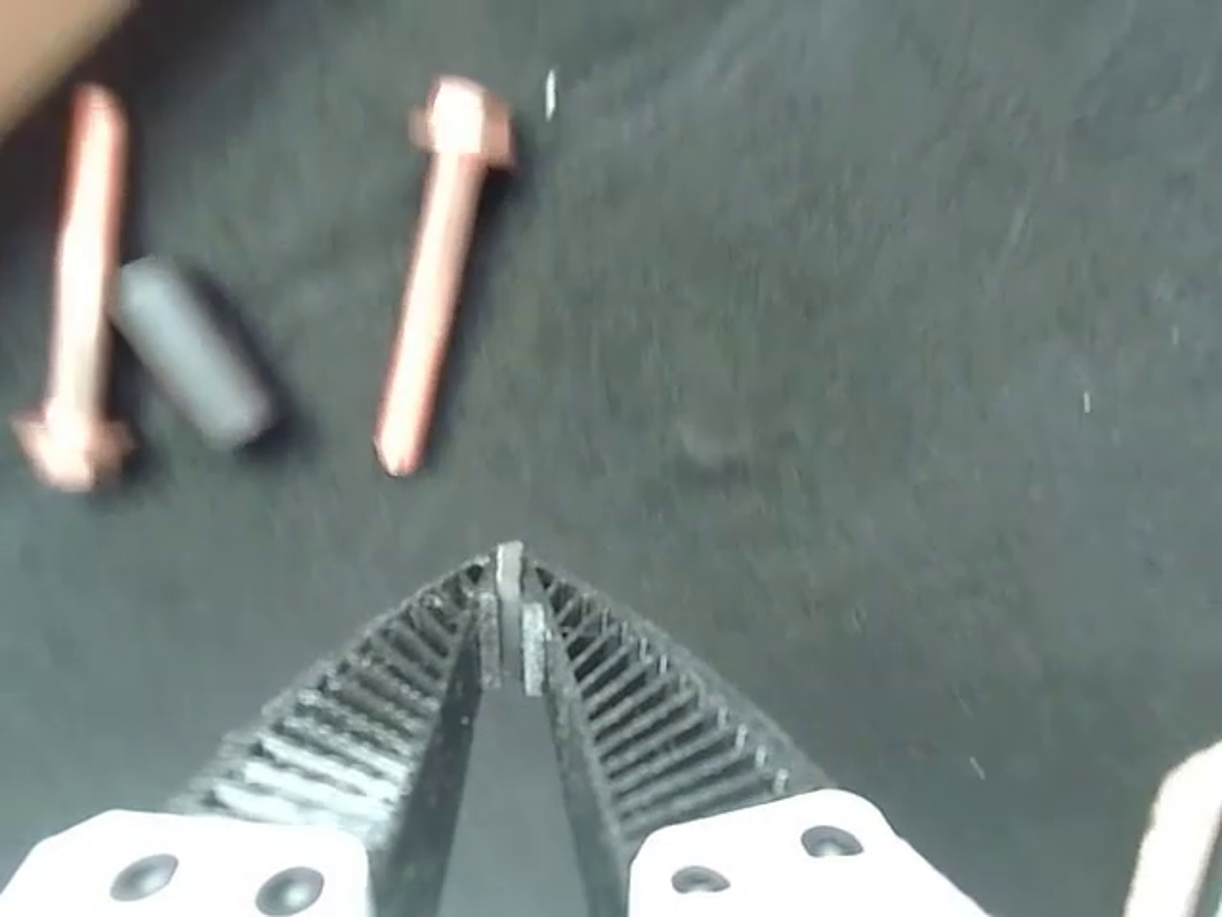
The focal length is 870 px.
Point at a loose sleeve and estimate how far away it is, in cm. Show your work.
Position in the image: (193, 352)
Edge pixels: (126, 263), (258, 436)
Span in pixels = sqrt((258 - 126)^2 + (436 - 263)^2) = 218 px
Actual span ≈ 4.2 cm
Depth = focal length * actual span / span in pixels = 870 * 4.2 / 218 = 16.8 cm
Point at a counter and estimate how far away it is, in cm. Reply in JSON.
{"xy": [860, 383], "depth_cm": 17.9}
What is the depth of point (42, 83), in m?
0.17
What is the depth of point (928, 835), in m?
0.20
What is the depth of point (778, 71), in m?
0.17
